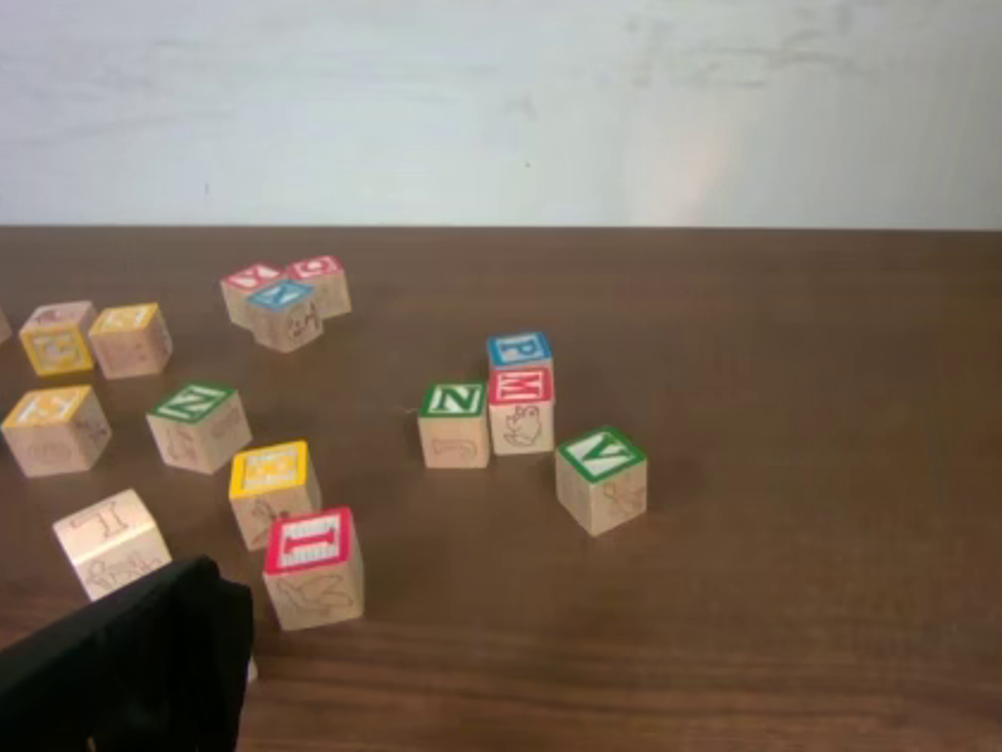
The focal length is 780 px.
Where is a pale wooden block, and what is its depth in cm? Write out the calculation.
Pixel: (313, 564)
Opposite edges: (300, 516), (325, 623)
Size in the image = √((325 - 300)² + (623 - 516)²) = 110 px
Real size ≈ 4.2 cm
Depth = focal length × real size / size in the image = 780 × 4.2 / 110 = 29.8 cm
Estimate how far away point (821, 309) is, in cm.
51.3
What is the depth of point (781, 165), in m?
0.610
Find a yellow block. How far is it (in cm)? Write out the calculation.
Pixel: (270, 466)
Opposite edges: (233, 476), (306, 462)
Size in the image = √((306 - 233)² + (476 - 462)²) = 74 px
Real size ≈ 3.0 cm
Depth = focal length × real size / size in the image = 780 × 3.0 / 74 = 31.6 cm
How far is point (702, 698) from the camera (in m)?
0.270
